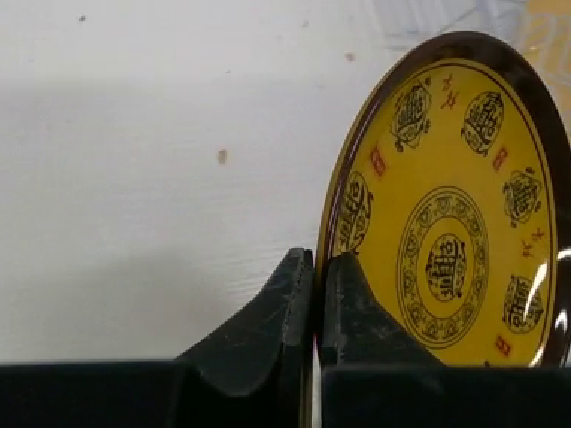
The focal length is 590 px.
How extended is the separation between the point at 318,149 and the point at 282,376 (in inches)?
12.47

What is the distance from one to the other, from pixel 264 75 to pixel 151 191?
0.12m

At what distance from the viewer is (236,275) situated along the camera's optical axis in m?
0.34

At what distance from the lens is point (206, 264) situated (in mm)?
339

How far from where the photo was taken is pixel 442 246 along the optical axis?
0.630ft

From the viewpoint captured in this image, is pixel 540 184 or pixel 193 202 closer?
pixel 540 184

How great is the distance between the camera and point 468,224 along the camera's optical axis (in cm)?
20.2

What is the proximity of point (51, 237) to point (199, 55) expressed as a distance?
0.15 metres

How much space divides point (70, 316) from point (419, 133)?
0.20 meters

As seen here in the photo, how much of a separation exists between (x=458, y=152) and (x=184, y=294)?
18.7cm

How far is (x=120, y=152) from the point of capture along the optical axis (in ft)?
1.10

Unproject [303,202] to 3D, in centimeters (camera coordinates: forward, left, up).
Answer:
(37.9, -1.2, 0.8)

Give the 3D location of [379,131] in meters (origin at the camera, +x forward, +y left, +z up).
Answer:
(0.164, -0.027, 0.023)

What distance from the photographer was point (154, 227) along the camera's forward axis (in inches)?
13.05

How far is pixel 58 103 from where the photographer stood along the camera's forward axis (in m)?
0.33

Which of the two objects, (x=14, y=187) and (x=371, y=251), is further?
(x=14, y=187)

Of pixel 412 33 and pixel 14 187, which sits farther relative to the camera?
pixel 412 33

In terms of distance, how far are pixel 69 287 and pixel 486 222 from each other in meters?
0.21

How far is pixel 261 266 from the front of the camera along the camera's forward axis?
0.35m

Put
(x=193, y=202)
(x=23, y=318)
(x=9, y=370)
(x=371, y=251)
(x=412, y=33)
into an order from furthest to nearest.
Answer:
1. (x=412, y=33)
2. (x=193, y=202)
3. (x=23, y=318)
4. (x=371, y=251)
5. (x=9, y=370)

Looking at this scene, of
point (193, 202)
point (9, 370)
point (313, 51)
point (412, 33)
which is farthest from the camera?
point (412, 33)

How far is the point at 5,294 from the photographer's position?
0.29 meters

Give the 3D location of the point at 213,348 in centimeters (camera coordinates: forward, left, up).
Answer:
(8.9, 1.0, -2.0)
